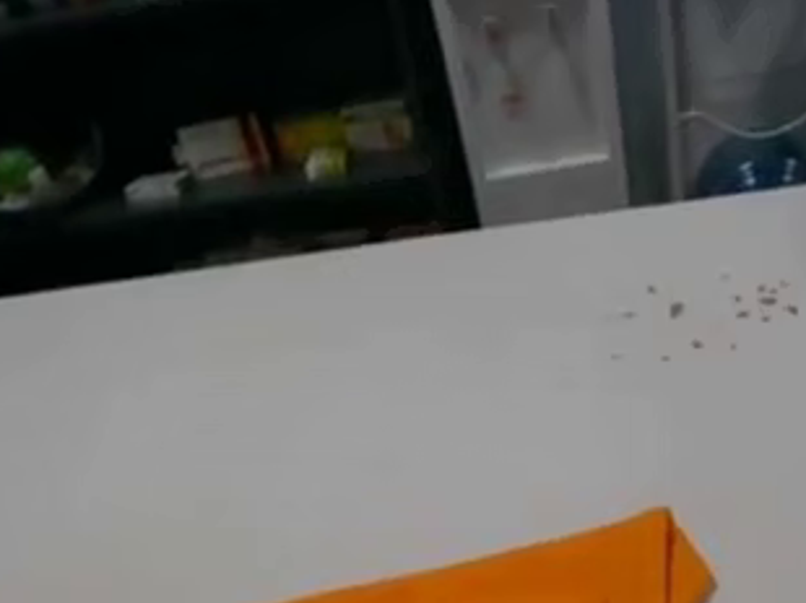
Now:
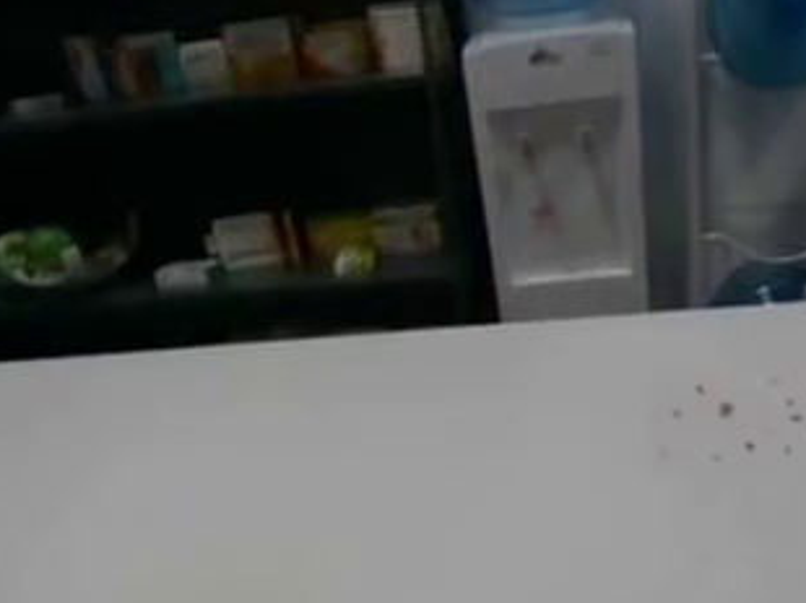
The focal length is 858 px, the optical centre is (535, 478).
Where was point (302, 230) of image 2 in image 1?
[270, 133]
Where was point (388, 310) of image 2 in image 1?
[366, 212]
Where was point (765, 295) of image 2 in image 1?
[749, 172]
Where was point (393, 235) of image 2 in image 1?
[364, 133]
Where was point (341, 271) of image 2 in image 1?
[313, 175]
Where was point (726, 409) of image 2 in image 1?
[676, 309]
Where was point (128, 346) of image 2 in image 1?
[107, 267]
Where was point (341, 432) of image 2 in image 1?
[309, 353]
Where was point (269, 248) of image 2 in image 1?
[238, 154]
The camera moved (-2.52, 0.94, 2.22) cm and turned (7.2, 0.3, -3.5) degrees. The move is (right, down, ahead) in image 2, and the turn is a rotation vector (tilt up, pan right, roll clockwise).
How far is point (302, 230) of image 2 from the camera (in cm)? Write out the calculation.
Match in image 1: (270, 133)
Lens distortion: small
Without the rotation = (270, 133) rotated by (-7.2, -0.3, 3.5) degrees = (294, 238)
Shift in x = 294 - 302 = -8 px, too small to triangulate
Depth by eye ≈ 195.7 cm
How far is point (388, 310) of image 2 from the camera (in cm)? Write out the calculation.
Match in image 1: (366, 212)
Lens distortion: small
Without the rotation = (366, 212) rotated by (-7.2, -0.3, 3.5) degrees = (379, 317)
Shift in x = 379 - 388 = -9 px, too small to triangulate
Depth by eye ≈ 208.6 cm
